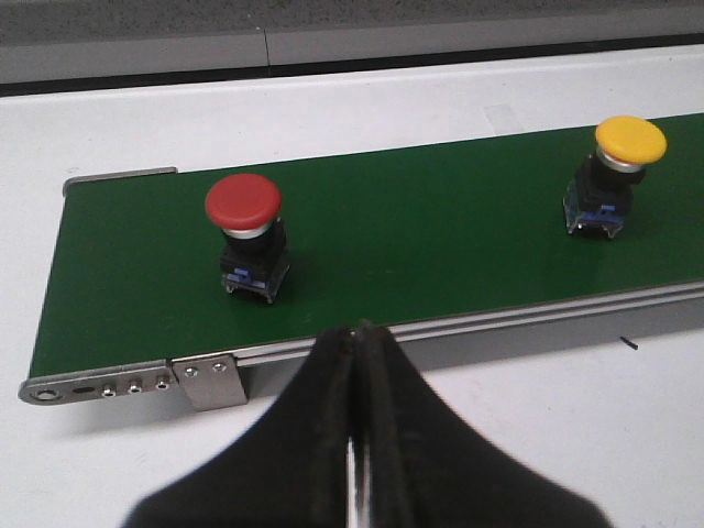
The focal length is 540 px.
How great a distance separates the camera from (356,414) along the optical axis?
10.5 centimetres

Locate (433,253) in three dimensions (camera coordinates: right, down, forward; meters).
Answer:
(0.053, 0.009, 0.350)

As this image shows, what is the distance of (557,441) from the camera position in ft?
1.140

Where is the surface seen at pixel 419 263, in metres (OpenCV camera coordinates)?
(0.043, 0.015, 0.345)

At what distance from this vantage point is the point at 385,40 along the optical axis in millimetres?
571

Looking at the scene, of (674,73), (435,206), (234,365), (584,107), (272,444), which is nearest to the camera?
(272,444)

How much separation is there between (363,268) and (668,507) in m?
0.231

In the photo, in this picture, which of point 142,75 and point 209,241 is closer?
point 209,241

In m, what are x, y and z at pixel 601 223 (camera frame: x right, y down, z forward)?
(0.157, -0.010, 0.343)

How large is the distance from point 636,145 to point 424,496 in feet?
0.976

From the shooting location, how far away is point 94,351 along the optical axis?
304 millimetres

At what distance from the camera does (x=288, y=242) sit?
35.5cm

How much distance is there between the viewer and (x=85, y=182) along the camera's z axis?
0.385 metres

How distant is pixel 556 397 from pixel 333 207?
0.650 feet

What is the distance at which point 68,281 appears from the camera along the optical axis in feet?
1.094

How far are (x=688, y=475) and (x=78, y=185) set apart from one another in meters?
0.444

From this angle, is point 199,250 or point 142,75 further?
point 142,75

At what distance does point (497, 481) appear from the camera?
0.210ft

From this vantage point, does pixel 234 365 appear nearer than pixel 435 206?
Yes

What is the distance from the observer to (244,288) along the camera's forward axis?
313 millimetres

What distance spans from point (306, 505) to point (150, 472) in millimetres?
319

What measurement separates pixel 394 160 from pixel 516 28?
282 mm

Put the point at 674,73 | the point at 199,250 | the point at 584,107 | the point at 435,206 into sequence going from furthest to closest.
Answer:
the point at 674,73 → the point at 584,107 → the point at 435,206 → the point at 199,250
